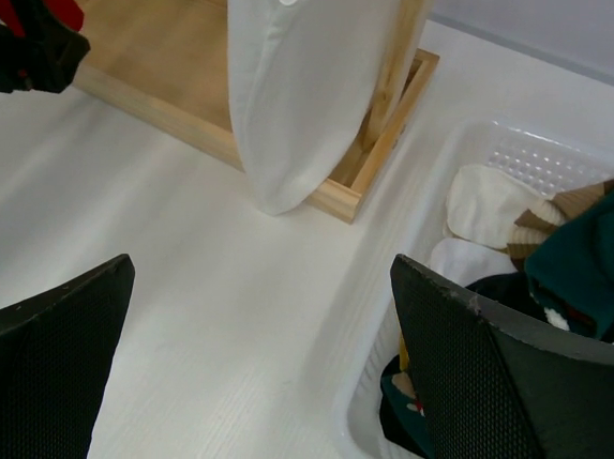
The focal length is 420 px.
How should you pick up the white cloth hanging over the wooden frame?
Pinch a fold of the fabric gently and lift it clear of the wood so it doesn't snag.
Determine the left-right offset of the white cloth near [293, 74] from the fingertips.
Looks like 2.1 cm right.
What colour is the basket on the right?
White
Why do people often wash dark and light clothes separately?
Dye from dark clothes can run in the wash and stain the lighter ones.
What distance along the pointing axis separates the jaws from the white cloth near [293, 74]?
Approx. 19.8 cm.
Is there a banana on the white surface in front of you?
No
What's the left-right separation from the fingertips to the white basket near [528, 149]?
Should be 26.0 cm right.
